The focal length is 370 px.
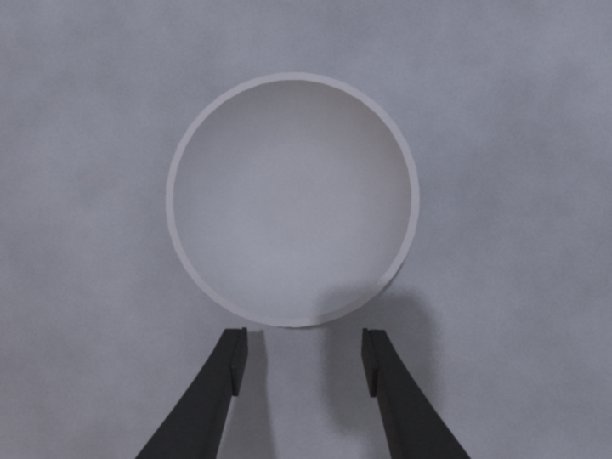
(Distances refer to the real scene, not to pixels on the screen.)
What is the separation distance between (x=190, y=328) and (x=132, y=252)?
46 mm

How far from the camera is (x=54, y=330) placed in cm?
17.8

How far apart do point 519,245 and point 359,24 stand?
0.123 metres

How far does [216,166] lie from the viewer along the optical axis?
0.526 ft

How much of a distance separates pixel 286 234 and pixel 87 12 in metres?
0.149

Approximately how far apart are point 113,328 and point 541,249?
199mm

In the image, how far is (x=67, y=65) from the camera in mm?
182

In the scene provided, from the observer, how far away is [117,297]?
176 millimetres

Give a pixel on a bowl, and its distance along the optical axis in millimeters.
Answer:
(292,199), 166 millimeters

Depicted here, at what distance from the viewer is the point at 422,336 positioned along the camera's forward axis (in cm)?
16.4

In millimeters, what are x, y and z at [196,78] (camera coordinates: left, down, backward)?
(52, -72, -176)

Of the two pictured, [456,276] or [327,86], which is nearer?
[327,86]

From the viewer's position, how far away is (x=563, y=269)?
160 mm

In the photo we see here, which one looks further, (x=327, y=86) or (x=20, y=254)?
(x=20, y=254)

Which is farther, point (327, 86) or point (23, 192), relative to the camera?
point (23, 192)

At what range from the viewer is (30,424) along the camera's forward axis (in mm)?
177

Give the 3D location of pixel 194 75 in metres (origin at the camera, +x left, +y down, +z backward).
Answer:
(0.054, -0.074, -0.176)

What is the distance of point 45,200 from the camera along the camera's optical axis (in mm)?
180
